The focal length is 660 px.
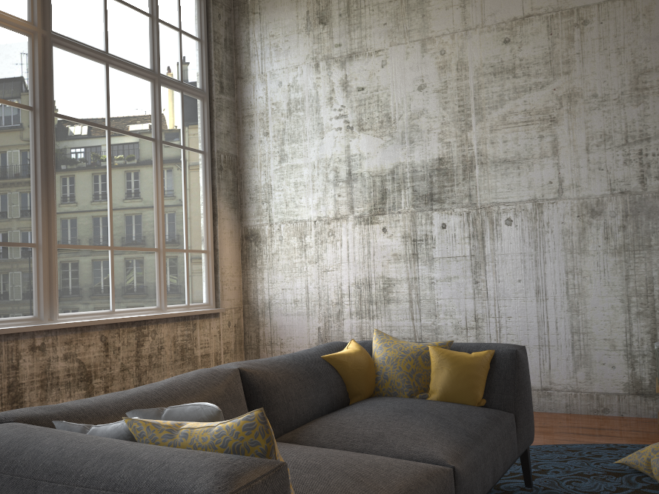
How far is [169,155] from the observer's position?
6370 mm

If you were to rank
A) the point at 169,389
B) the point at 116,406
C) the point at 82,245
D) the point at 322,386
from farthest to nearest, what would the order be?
the point at 82,245 > the point at 322,386 > the point at 169,389 > the point at 116,406

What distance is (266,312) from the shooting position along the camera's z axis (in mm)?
7069

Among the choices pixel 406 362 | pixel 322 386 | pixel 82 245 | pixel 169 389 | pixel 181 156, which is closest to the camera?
pixel 169 389

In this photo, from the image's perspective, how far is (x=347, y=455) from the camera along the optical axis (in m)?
2.41

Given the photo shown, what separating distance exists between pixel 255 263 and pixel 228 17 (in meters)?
2.74

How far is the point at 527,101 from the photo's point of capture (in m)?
5.92

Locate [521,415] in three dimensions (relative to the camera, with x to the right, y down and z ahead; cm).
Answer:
(102, 89, 348)

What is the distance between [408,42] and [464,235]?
77.7 inches

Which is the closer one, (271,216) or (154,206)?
(154,206)

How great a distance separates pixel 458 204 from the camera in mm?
6172

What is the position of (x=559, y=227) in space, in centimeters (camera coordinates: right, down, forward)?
(200, -17, 576)

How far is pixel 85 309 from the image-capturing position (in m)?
5.32

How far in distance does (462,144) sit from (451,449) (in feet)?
13.1

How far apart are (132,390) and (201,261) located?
4315mm

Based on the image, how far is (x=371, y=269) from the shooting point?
6542 millimetres

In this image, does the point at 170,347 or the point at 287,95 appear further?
the point at 287,95

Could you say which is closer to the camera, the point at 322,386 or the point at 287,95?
the point at 322,386

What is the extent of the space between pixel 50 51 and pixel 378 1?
319 centimetres

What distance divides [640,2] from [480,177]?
1912 mm

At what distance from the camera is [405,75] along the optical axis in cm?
644

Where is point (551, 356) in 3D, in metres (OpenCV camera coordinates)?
(1.94, 0.96, 5.76)

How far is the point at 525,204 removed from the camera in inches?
232
